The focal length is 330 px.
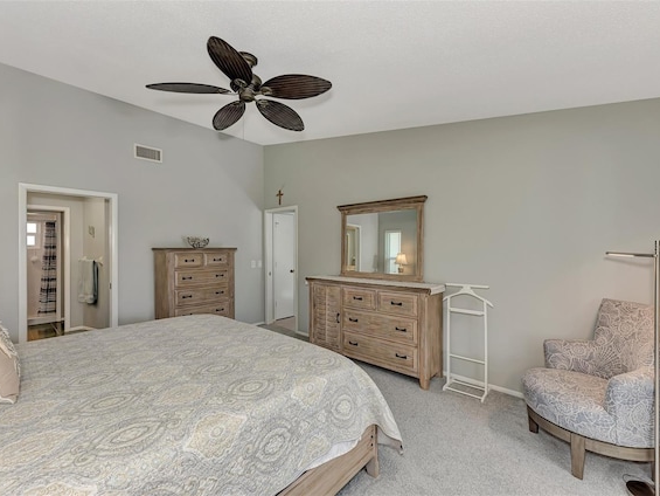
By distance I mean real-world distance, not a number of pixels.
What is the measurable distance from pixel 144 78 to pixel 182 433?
3.12m

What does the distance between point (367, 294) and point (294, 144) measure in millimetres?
2692

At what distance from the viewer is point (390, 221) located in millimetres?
4001

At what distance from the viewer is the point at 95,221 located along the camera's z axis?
16.9ft

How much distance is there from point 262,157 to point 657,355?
16.8ft

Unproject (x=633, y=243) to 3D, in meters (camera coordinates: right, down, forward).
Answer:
(2.43, -0.03, 2.69)

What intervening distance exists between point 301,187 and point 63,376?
3771 millimetres

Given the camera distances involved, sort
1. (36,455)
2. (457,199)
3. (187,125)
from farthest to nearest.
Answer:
(187,125)
(457,199)
(36,455)

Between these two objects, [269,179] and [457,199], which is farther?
[269,179]

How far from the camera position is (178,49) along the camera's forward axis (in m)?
2.44

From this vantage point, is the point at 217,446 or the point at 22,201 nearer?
the point at 217,446

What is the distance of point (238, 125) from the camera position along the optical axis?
4.35 metres

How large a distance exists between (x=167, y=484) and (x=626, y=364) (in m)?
2.97

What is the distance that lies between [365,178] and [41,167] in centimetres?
350

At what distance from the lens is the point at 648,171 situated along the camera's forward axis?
2.64 metres

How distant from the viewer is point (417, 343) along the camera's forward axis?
3298mm

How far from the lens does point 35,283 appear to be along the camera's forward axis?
569 cm

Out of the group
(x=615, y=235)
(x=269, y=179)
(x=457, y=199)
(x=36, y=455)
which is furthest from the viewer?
(x=269, y=179)

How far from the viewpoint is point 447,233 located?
359 cm

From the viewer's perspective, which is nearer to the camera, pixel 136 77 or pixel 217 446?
pixel 217 446

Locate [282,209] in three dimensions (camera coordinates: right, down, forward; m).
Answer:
(-0.78, -0.61, 5.24)

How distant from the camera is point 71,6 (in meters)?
2.02

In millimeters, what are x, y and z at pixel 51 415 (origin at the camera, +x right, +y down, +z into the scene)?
(-1130, 680, 1293)
